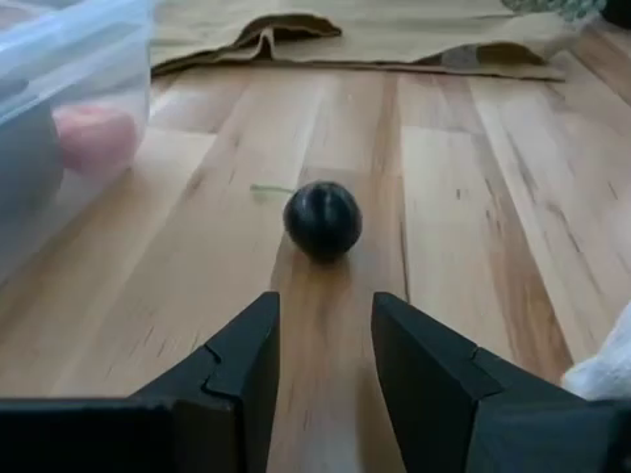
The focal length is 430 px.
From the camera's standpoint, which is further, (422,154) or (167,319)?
(422,154)

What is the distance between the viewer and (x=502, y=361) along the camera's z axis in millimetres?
70

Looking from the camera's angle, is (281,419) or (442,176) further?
(442,176)

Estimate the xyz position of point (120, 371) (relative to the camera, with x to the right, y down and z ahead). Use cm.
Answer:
(-5.0, 3.4, 10.6)

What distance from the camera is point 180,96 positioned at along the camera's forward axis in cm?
23.2

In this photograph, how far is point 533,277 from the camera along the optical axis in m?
0.143

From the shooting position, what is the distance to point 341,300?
0.129 meters

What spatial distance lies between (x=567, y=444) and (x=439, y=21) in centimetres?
38.4

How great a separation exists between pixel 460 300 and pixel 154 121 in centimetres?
16.4

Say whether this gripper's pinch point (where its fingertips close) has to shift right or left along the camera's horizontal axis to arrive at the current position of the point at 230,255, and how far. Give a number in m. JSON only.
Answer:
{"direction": "left", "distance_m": 0.033}

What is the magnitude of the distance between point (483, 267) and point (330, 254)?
5.3 cm

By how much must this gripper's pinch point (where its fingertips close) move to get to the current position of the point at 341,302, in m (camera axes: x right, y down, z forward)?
(0.003, 0.000, 0.019)

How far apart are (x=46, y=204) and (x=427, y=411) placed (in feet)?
0.413

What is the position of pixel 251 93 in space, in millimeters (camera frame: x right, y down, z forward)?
(-36, -80, 239)

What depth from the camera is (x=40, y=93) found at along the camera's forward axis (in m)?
0.105

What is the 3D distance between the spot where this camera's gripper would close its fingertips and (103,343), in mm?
63

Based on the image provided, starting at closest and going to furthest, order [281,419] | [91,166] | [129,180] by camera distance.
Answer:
[281,419]
[91,166]
[129,180]

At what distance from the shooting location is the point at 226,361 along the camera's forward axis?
0.219ft

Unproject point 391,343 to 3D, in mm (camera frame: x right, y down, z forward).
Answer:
(16, 22, 90)

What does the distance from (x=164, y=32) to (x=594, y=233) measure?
0.291 m

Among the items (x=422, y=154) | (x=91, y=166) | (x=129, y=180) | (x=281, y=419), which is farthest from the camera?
(x=422, y=154)

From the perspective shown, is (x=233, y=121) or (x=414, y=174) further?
(x=233, y=121)

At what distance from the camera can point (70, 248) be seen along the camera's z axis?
13.7 centimetres

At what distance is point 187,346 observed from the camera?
0.370ft

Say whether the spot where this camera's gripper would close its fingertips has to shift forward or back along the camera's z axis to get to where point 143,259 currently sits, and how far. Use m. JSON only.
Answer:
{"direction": "forward", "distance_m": 0.026}

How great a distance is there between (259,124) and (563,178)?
5.58 inches

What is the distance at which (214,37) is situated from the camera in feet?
0.959
